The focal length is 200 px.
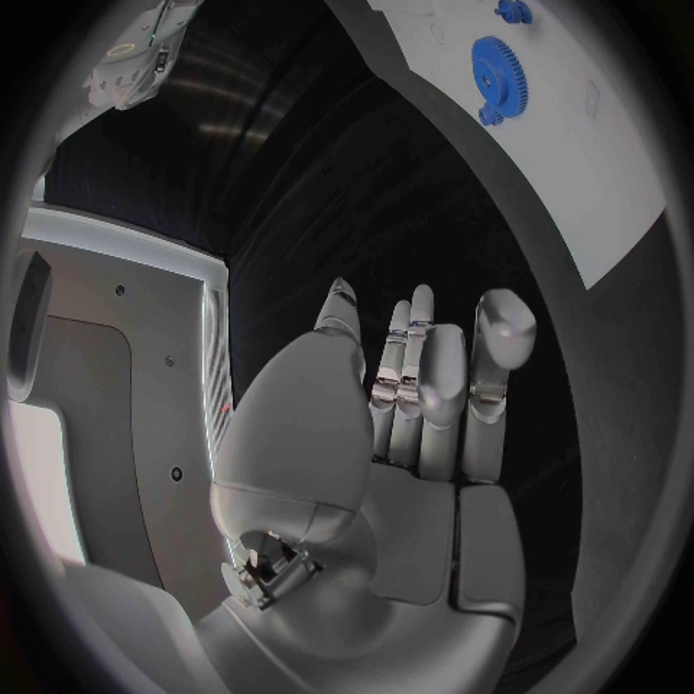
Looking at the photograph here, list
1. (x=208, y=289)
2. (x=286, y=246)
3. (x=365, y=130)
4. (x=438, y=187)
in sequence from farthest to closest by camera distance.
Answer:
(x=208, y=289)
(x=286, y=246)
(x=365, y=130)
(x=438, y=187)

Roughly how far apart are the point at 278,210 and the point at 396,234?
823 mm

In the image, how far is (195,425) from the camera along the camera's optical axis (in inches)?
45.98

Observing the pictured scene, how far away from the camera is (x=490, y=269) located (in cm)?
39.3

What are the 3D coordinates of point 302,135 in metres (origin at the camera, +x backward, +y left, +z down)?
(-0.885, 0.276, -1.000)

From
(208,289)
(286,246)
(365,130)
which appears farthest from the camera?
(208,289)

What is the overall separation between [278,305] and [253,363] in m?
0.40

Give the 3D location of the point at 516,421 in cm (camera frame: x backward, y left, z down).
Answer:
(-33.3, -36.4, 12.7)

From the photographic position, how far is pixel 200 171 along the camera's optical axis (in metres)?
0.84

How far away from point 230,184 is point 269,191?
278 mm

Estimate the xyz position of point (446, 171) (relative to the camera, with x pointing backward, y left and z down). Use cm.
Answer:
(-44.4, -27.4, -40.7)

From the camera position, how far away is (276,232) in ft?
3.31

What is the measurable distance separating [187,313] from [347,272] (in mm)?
1387

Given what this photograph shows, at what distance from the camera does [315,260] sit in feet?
2.57

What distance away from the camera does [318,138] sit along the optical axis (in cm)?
80.5

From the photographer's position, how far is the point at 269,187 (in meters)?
1.12

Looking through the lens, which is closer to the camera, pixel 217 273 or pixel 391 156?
pixel 391 156

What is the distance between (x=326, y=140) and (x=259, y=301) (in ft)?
2.65

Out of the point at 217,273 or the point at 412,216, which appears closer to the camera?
the point at 412,216

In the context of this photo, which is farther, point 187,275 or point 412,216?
point 187,275

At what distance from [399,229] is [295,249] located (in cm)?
53.8

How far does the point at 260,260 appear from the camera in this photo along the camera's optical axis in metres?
1.13

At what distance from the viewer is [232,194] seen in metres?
1.08
